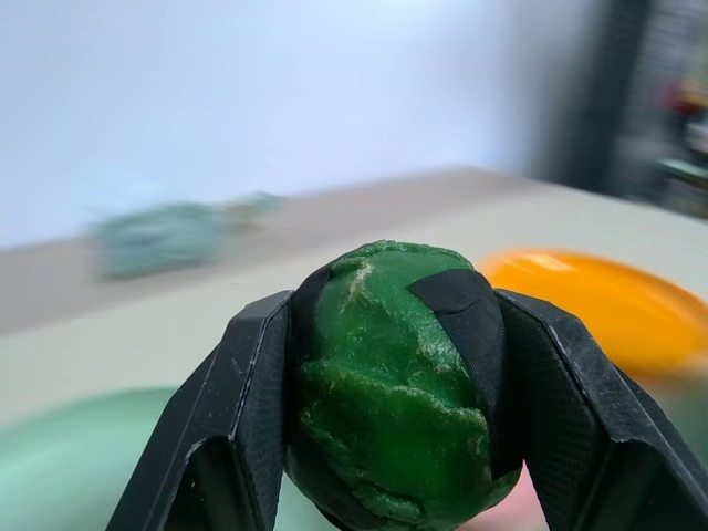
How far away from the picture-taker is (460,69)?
81.8 cm

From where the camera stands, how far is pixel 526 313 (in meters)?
0.077

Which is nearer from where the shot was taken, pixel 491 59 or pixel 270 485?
pixel 270 485

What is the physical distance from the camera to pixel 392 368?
0.228ft

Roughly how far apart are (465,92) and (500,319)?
33.81 inches

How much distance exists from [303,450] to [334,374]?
0.057ft

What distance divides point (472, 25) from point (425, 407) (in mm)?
894

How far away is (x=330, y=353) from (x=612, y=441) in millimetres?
43

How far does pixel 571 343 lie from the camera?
0.069 meters

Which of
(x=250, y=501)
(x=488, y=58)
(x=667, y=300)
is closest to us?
(x=250, y=501)

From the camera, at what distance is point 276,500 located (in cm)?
7.3

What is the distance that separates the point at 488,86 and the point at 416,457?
93.6cm

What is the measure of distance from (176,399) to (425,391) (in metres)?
0.038

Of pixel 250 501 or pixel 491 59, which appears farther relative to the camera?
pixel 491 59

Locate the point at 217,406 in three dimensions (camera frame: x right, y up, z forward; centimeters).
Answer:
(-1.9, -2.0, 6.1)

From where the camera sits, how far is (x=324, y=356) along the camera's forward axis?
74 mm

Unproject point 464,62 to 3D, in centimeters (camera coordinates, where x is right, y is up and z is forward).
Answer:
(20.6, 38.6, 81.6)

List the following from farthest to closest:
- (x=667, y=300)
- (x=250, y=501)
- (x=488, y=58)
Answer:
(x=488, y=58) → (x=667, y=300) → (x=250, y=501)

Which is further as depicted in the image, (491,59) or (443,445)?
(491,59)

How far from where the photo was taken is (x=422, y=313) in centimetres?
7.3

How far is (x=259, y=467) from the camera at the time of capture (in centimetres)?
6.5

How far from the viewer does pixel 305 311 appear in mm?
84

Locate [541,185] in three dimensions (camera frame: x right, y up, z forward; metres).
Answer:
(0.351, 0.154, 0.816)
